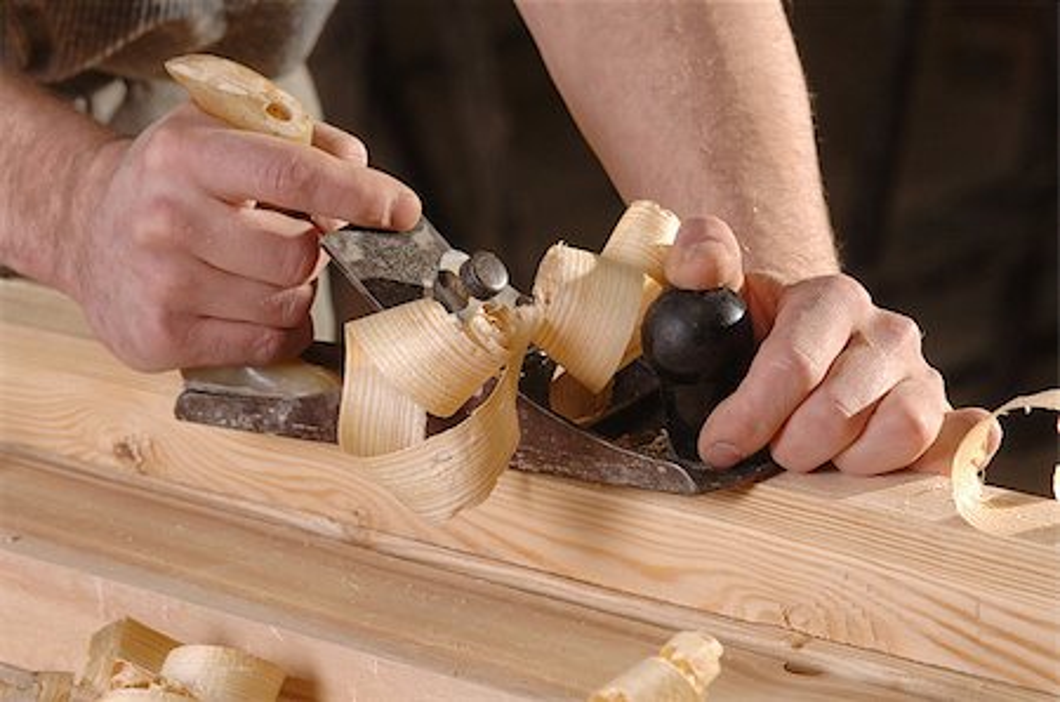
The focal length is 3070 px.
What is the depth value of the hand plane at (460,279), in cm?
About 108.2 cm.

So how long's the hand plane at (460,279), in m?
About 0.261 m.

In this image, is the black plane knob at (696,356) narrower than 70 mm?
Yes.

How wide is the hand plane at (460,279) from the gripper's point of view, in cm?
About 6.4 cm.

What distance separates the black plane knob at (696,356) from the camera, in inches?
About 41.7 in.

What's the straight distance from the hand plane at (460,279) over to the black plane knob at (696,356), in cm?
About 8.9 cm.

